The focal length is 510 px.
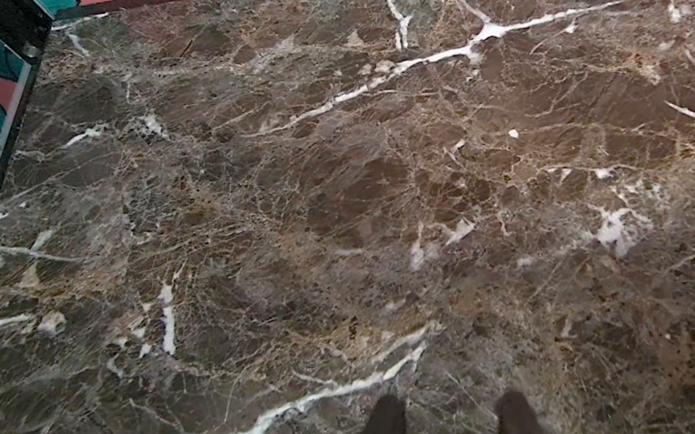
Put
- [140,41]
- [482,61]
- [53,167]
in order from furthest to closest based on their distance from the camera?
[140,41] > [53,167] > [482,61]

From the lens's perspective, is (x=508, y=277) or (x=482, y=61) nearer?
(x=508, y=277)

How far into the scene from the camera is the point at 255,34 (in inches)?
16.14

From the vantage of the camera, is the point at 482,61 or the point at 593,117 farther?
the point at 482,61

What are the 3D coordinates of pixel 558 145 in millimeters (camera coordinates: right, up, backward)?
(137, 43, -313)

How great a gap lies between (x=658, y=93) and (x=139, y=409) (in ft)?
1.174

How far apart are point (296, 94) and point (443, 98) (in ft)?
0.353

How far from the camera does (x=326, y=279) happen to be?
323 millimetres

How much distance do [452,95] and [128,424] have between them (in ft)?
0.847

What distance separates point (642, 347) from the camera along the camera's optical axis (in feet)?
0.861

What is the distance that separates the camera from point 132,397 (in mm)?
328

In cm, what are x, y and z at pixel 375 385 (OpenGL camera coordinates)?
(1.8, -8.1, -29.4)

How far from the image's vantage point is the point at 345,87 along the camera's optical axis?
0.371 m

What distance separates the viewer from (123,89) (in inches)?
16.52

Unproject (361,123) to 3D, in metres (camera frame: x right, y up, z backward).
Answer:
(0.011, 0.062, -0.356)

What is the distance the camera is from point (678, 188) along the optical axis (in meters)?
0.283

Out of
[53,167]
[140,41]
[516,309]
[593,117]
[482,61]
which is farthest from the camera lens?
[140,41]

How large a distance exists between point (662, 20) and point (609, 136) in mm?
105

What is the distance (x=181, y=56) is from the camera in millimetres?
419

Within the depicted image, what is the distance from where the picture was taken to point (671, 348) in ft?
0.846

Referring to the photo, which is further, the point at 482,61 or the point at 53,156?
the point at 53,156

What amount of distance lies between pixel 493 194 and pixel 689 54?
172mm

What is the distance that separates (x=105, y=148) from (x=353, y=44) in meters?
0.188
